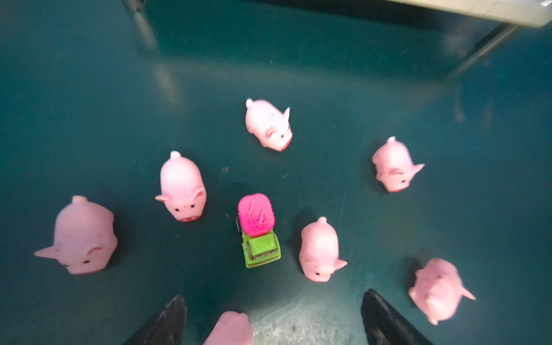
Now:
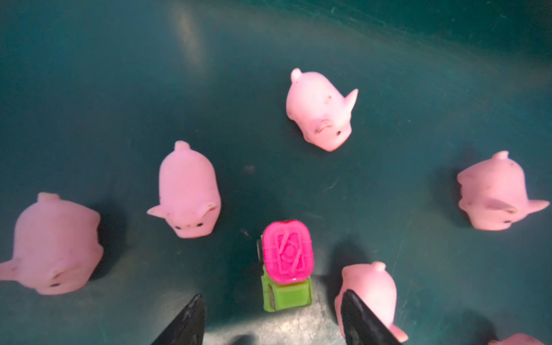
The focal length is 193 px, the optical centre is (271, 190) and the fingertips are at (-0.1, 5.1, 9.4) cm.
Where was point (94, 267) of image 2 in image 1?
[112, 252]
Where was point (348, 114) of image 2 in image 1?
[286, 123]
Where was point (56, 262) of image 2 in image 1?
[88, 242]
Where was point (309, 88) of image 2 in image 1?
[258, 110]
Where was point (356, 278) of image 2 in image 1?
[308, 231]
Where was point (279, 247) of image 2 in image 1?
[249, 210]
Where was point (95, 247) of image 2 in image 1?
[112, 236]
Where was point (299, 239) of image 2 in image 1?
[262, 203]
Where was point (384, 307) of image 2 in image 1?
[329, 246]
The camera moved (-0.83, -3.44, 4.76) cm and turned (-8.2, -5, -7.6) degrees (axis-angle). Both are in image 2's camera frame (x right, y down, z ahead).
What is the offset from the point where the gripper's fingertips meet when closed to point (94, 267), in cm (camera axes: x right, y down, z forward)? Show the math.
In image 1: (112, 252)
Lens distortion: small
Corrected for the turn = (112, 252) rotated by (8.2, 5, 7.6) degrees = (138, 201)
Parallax in y = 201 - 267 = -66 px
Pixels from centre = 201 - 190 = 11 px
Depth = (focal length * move down - pixels from centre * move ahead) / parallax = (193 * (-3.44) - 11 * 4.76) / (-66) = (-663.92 - 52.36) / (-66) = -716.28 / (-66) = 10.9 cm
Right of the camera ~ -10.0 cm
Down from the camera ~ 4.0 cm
Offset = (right, down, depth) - fingertips = (-10.0, 4.0, 10.9) - (-0.1, 5.1, 9.4) = (-9.9, -1.1, 1.5) cm
Between the fingers? no
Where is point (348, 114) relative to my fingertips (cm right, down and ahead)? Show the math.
In image 1: (286, 123)
Lens distortion: small
Corrected for the turn = (286, 123) rotated by (8.2, 5, 7.6) degrees = (316, 93)
Parallax in x = 316 - 348 = -32 px
Pixels from centre = 316 - 271 = 45 px
Depth = (focal length * move right - pixels from centre * move ahead) / parallax = (193 * (-0.83) - 45 * 4.76) / (-32) = (-160.19 - 214.2) / (-32) = -374.39 / (-32) = 11.7 cm
Right of the camera ~ 4.6 cm
Down from the camera ~ -4.3 cm
Offset = (right, down, depth) - fingertips = (4.6, -4.3, 11.7) - (-0.1, 5.1, 9.4) = (4.7, -9.4, 2.3) cm
Between the fingers? no
